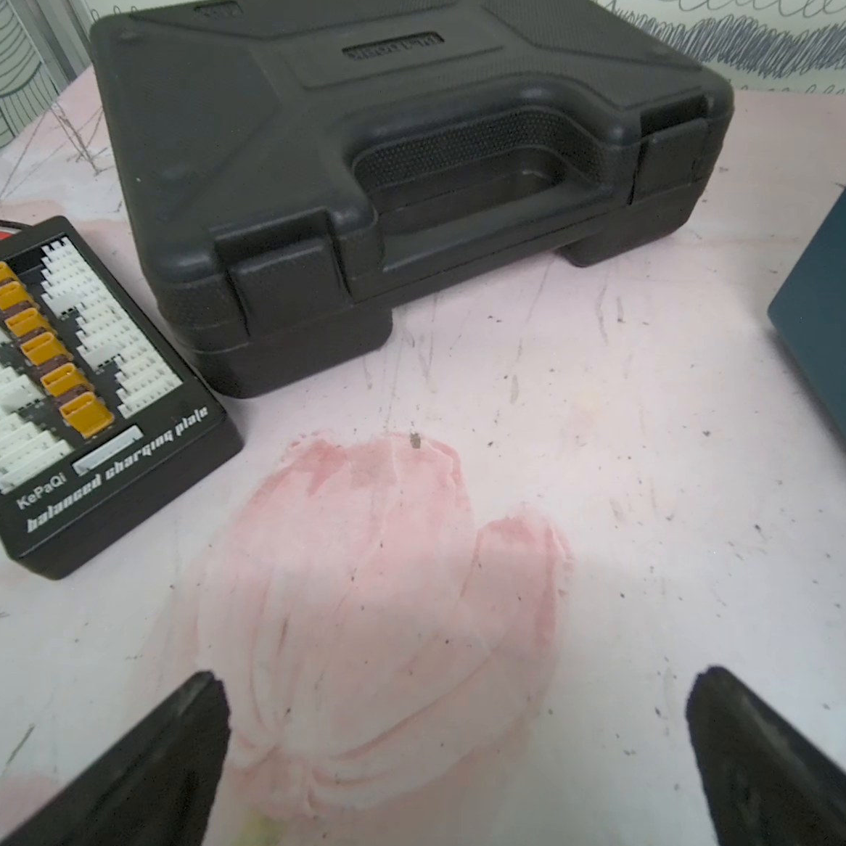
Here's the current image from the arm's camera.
If I want the fingers aimed exactly at the black tool case at (x=405, y=171), how do I shift them without going forward in centimeters?
Answer: left: 2.1 and up: 8.3
Would lining up on the balance charging plate at (x=59, y=389) mean heading right?
Answer: No
Vertically, in the gripper's view, how far is the balance charging plate at (x=59, y=389) from the jaws' center line in centimeters?
Answer: up: 2.3
Tell me the distance from the viewpoint to the black tool case at (x=405, y=171). Measure in centimeters. Just the number.
Answer: 19.0
How far should I advance the hand so its fingertips are level with the balance charging plate at (x=59, y=389) in centimeters? Just the number.
Answer: 8.8
